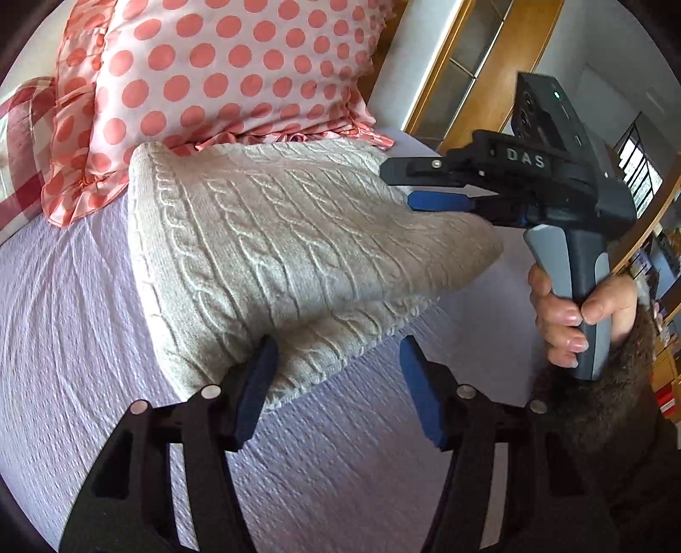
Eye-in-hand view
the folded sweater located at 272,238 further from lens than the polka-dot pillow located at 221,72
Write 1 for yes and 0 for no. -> 0
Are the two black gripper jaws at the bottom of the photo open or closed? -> Open
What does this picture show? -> A hand holds a black and grey gripper device marked DAS near a light-coloured cable-knit item lying on a purple bed-like surface, with a polka-dot pillow behind it and another gripper's jaws in the foreground.
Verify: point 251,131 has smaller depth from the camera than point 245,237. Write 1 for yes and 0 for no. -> 0
